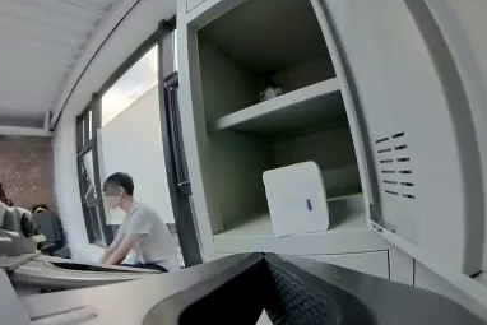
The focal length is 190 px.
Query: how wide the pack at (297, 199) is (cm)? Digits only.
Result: 7.6
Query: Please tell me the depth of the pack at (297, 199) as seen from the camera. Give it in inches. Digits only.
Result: 9.5
